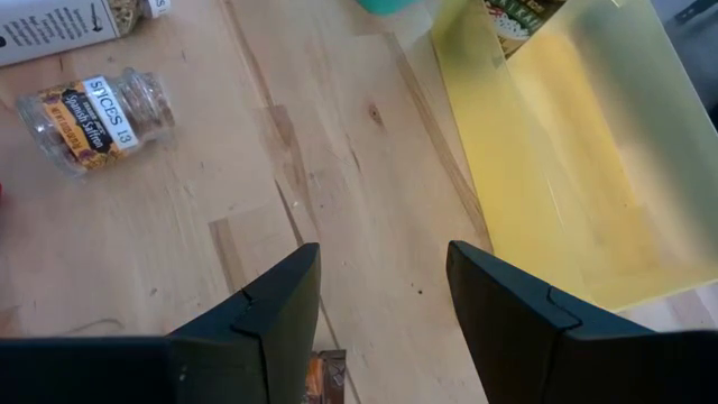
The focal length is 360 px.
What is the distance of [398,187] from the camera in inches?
9.79

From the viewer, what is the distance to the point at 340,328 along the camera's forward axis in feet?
0.678

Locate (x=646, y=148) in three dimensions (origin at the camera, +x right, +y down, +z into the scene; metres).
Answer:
(0.266, -0.047, 0.331)

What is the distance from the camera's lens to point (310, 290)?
0.282ft

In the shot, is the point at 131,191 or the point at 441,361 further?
the point at 441,361

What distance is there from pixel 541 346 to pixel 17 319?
21.2 cm

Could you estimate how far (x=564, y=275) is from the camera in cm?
19.9

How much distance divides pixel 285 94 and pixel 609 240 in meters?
0.279

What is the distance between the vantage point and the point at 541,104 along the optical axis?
322 millimetres

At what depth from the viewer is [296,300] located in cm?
7.6

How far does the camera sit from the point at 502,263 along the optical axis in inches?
3.61

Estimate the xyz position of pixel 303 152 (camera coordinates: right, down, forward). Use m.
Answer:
(-0.034, -0.031, 0.235)

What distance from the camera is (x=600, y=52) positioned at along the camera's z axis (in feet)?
1.180

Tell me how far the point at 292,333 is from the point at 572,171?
310 millimetres

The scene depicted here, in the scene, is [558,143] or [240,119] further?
[558,143]

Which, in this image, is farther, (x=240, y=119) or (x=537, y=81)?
(x=537, y=81)

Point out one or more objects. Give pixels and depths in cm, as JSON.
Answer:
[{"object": "small spice jar", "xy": [95, 112], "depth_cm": 16.5}]

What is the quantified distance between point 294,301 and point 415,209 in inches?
7.17
